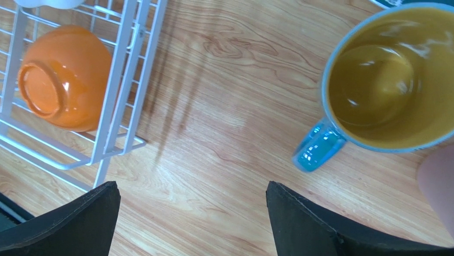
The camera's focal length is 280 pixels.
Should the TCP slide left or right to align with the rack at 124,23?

Pretty sure it's left.

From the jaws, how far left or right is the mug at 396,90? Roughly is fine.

My estimate is 7 inches to the right.

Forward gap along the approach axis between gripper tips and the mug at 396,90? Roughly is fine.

Still 5 inches.

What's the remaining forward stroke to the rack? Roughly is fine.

6 inches from the fingertips.

